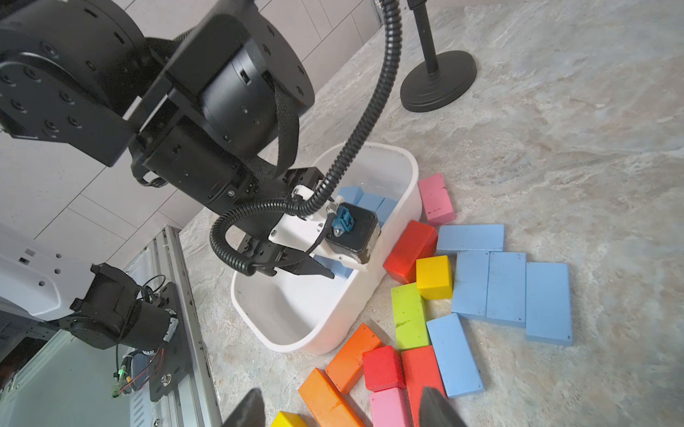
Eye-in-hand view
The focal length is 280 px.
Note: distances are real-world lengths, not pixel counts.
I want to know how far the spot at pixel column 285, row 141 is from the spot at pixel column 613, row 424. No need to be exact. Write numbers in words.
Twenty-eight centimetres.

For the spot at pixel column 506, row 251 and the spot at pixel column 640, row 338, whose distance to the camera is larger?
The spot at pixel column 506, row 251.

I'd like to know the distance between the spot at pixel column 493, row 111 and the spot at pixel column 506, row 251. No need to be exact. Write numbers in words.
Twenty centimetres.

